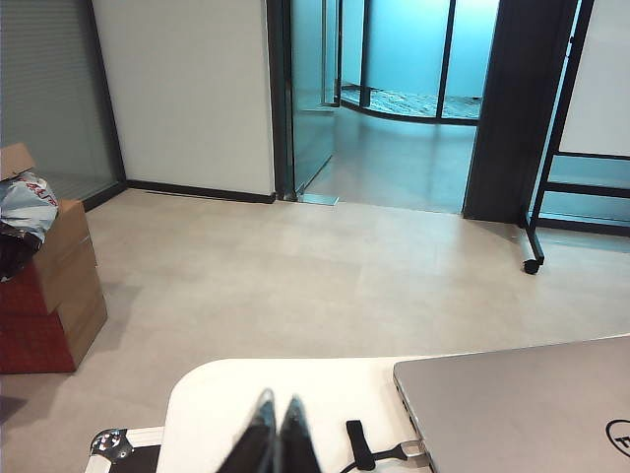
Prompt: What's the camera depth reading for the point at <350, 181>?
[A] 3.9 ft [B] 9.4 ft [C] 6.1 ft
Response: B

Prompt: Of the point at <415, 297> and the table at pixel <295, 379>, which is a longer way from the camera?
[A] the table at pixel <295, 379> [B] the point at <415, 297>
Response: B

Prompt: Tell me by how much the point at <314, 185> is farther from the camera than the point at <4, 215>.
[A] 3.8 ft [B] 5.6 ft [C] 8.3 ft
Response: B

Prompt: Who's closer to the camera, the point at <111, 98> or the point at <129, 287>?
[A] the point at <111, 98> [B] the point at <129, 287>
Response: B

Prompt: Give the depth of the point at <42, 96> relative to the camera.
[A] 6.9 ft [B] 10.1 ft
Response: A

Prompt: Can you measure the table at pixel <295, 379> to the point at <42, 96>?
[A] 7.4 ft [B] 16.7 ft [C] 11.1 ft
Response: A

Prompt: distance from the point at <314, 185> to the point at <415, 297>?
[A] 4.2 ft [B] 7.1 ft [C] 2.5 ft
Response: A

